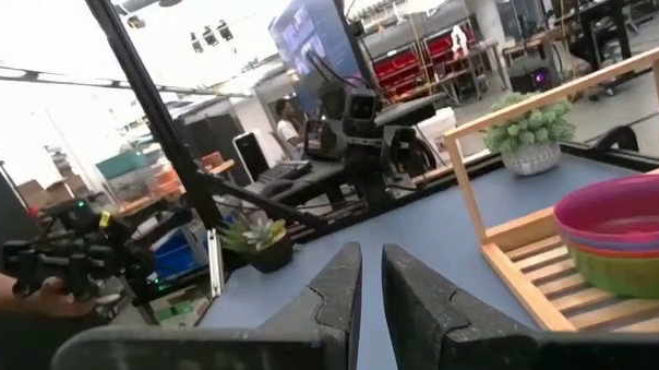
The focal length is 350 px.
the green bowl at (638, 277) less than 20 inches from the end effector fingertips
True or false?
true
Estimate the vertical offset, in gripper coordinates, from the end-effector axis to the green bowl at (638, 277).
down 3.9 inches
